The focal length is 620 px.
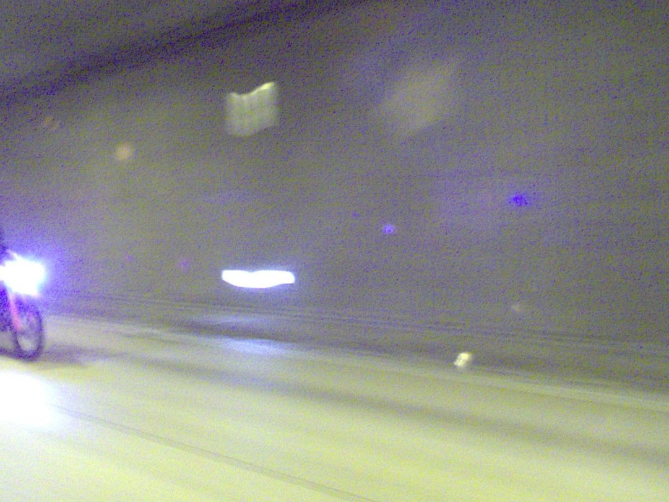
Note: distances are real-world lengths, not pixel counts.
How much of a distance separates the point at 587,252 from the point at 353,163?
327 centimetres

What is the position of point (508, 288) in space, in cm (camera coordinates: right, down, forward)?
(214, 45, 820)

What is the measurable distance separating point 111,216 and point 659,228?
9.56m

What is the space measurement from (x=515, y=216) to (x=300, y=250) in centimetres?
326

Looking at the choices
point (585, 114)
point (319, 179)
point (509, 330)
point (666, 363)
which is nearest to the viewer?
point (666, 363)

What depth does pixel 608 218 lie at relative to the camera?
24.8 ft

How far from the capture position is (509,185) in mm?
8069

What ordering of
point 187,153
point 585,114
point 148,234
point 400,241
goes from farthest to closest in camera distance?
point 148,234 → point 187,153 → point 400,241 → point 585,114

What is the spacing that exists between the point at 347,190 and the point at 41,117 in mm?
8491

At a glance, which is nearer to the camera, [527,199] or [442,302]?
[527,199]

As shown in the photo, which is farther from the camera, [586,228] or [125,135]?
[125,135]

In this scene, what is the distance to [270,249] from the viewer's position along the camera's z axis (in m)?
10.2

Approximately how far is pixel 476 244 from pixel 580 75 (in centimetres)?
227

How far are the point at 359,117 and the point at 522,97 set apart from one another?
2.23 metres

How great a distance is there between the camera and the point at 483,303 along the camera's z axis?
27.5 ft

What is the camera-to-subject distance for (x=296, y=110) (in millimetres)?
9750

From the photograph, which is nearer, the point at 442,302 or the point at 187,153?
the point at 442,302

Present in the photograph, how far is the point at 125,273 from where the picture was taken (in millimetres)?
12202

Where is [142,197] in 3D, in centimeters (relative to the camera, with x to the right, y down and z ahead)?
(-380, -103, 1180)

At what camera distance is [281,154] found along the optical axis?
9916 mm

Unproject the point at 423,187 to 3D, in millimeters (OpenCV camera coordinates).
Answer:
(1167, -838, 8616)

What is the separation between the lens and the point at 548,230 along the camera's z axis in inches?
311

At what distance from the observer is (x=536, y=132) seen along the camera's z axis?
791cm
